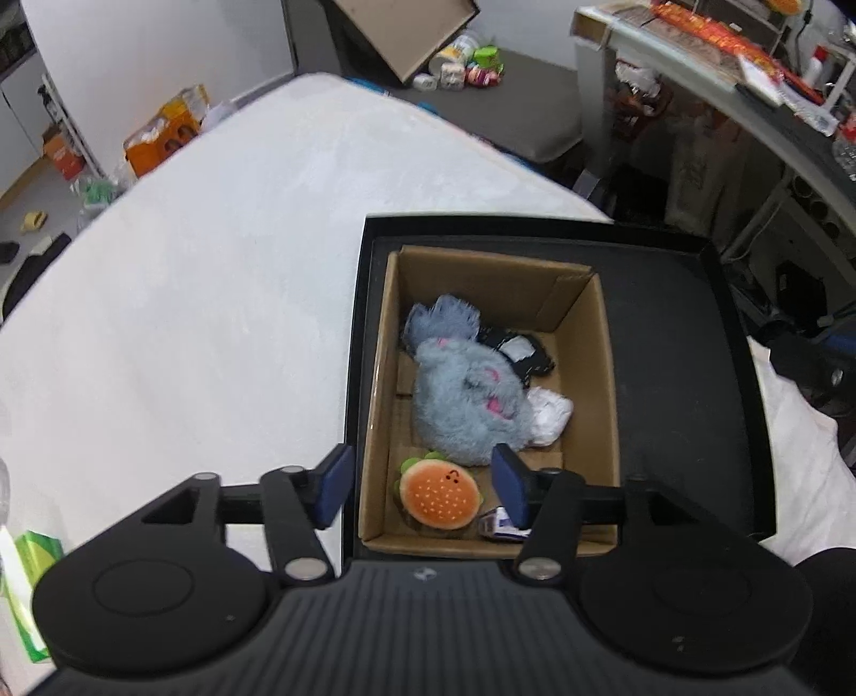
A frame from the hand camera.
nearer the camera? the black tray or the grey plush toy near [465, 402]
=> The grey plush toy.
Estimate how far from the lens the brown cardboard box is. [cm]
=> About 25.0 centimeters.
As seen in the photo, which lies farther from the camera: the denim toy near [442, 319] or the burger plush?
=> The denim toy.
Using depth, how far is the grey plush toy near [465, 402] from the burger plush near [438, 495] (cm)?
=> About 6.7 centimeters.
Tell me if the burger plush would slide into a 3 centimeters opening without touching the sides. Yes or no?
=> No.
